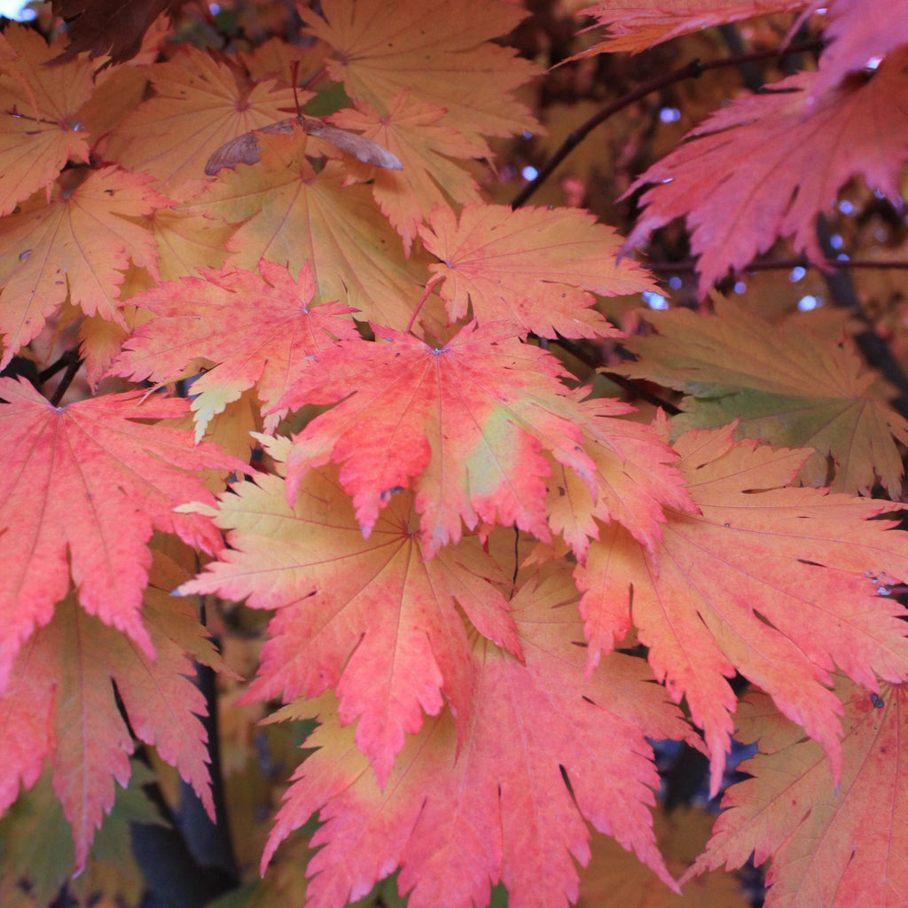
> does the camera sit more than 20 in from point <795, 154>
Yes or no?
No
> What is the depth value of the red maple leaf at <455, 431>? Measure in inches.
The camera's distance to the red maple leaf at <455, 431> comes out to 9.3 in.
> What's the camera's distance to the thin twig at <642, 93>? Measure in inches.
From where the picture was taken, the thin twig at <642, 93> is about 12.0 in away.
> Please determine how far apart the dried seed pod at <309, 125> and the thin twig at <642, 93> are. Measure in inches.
The straight-line distance between the dried seed pod at <309, 125> and the thin twig at <642, 93> is 3.9 in.
